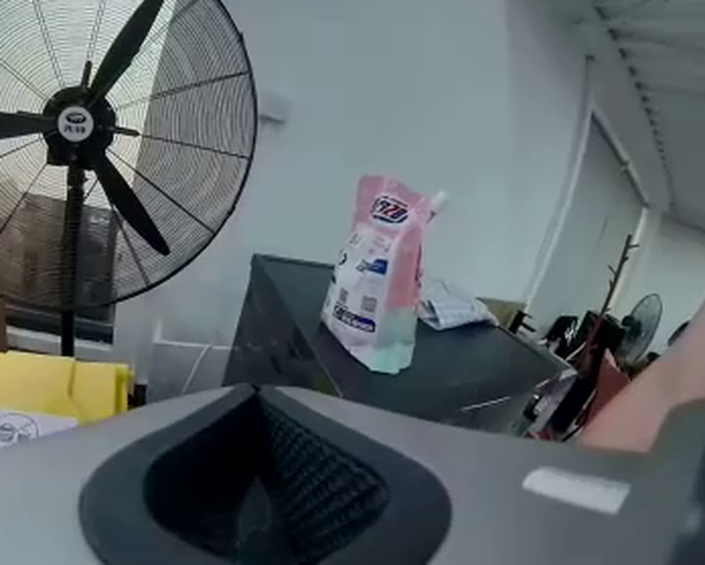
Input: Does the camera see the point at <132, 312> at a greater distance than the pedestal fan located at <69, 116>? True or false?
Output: true
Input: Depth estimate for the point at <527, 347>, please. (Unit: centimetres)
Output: 72.2 cm or so.
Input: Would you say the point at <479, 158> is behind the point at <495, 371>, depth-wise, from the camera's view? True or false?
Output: true
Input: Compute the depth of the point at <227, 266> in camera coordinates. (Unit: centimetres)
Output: Somewhere near 91.8 cm.
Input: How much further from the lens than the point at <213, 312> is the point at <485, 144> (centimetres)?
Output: Something like 33.5 cm.
